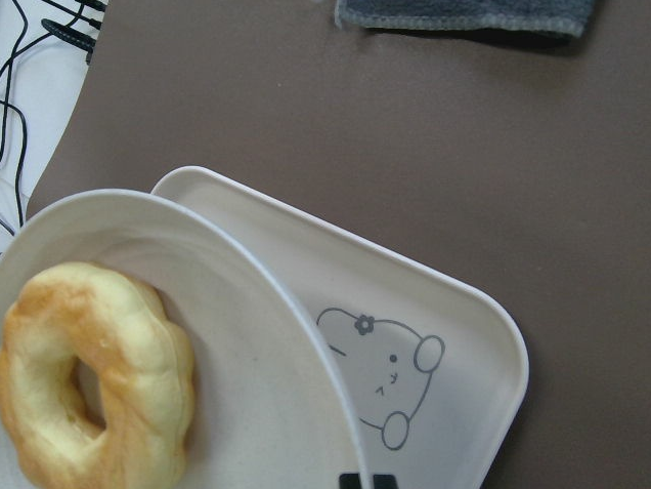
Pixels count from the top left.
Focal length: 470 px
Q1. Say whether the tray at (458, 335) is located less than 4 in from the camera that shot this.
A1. no

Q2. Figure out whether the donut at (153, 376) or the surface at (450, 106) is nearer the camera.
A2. the donut at (153, 376)

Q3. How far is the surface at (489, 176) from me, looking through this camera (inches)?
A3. around 8.4 in

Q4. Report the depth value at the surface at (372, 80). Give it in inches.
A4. around 9.3 in

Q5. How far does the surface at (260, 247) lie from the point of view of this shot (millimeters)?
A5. around 264 mm

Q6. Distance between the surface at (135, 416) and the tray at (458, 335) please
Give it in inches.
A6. around 5.4 in

